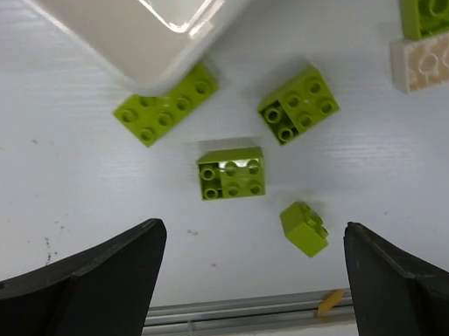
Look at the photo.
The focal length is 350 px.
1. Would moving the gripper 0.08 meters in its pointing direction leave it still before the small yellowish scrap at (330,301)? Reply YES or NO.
NO
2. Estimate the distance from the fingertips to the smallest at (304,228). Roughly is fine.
Looks like 12 centimeters.
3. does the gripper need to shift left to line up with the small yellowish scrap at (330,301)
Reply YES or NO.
NO
